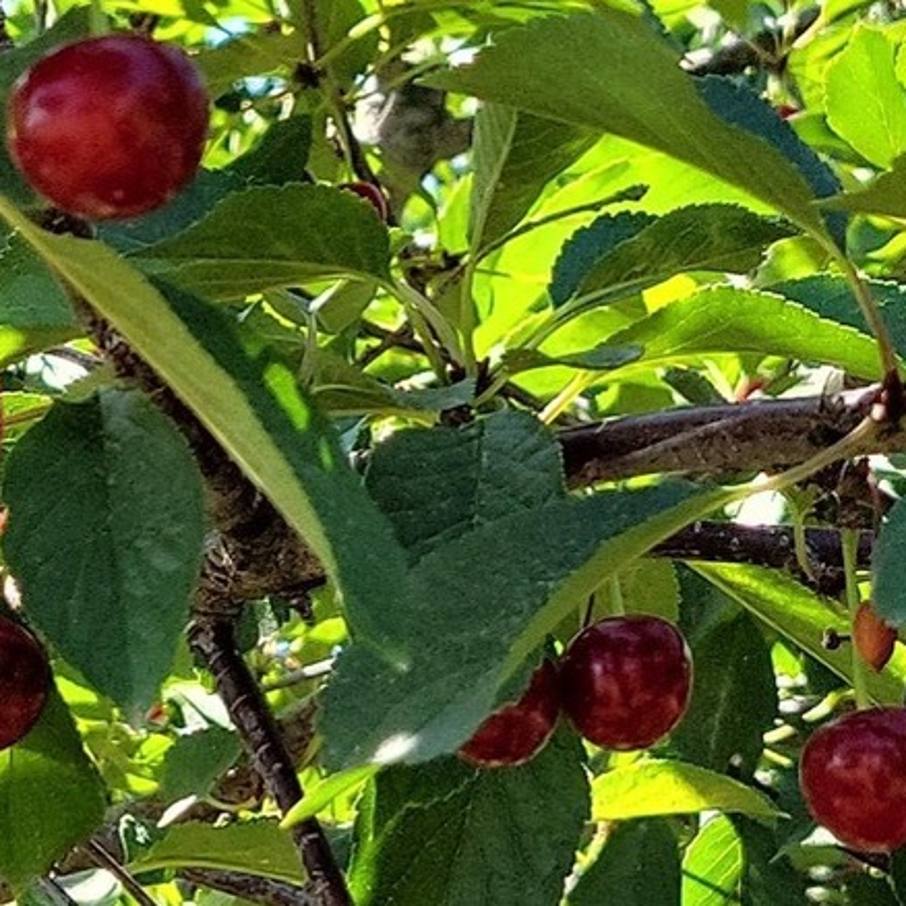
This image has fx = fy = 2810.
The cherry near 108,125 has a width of 0.8 inches.
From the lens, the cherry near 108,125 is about 11.1 inches away.
